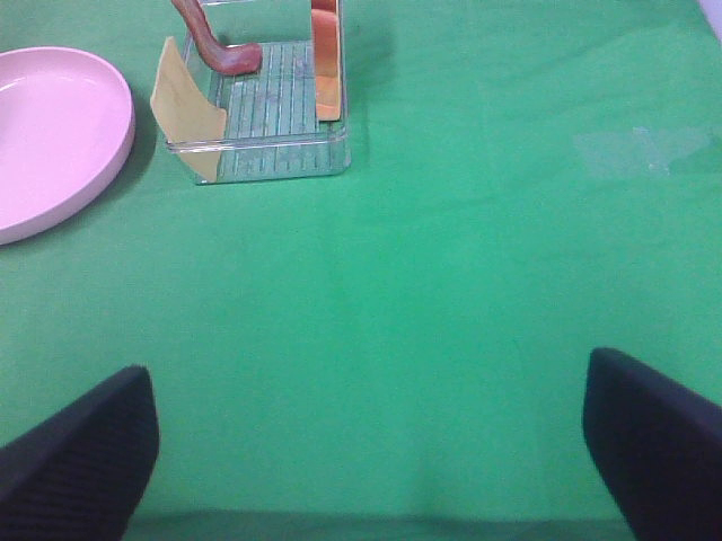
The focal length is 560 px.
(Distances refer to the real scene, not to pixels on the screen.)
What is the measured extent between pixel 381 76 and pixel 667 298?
289 mm

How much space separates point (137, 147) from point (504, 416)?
1.152 feet

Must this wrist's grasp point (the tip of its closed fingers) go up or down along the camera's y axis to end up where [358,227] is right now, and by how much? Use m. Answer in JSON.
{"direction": "up", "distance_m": 0.048}

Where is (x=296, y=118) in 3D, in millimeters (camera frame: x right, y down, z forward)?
(-55, -111, 476)

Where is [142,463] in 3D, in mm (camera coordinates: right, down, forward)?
(-43, 42, 112)

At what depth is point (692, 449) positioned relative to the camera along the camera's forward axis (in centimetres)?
8.6

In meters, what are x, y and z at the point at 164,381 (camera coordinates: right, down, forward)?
(-0.122, 0.081, 0.351)

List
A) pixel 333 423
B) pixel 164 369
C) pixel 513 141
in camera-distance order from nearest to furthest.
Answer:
pixel 333 423 < pixel 164 369 < pixel 513 141

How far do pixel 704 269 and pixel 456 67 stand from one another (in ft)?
0.842

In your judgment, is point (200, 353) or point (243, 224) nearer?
point (200, 353)

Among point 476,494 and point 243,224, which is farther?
point 243,224

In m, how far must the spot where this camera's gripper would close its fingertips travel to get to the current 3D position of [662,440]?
0.056

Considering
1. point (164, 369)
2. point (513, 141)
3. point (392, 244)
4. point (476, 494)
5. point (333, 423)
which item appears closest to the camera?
point (476, 494)

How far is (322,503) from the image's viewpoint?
1.005ft

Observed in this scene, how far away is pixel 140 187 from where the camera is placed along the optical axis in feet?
1.445

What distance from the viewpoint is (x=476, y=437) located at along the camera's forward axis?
1.049 ft

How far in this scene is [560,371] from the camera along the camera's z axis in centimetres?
33.8

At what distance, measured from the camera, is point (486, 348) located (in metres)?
0.348

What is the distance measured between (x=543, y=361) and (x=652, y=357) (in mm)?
64

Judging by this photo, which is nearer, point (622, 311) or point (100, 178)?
point (622, 311)

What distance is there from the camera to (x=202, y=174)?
431 mm

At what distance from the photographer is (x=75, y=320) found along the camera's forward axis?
1.242 ft

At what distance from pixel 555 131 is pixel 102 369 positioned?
0.369 meters

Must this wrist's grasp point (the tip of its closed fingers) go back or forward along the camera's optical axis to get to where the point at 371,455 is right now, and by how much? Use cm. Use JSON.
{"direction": "forward", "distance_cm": 19.7}

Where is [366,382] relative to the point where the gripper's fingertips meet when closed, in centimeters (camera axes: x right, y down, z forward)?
(0.3, 4.9, 22.1)

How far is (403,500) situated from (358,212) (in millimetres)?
197

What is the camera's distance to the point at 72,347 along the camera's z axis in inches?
14.47
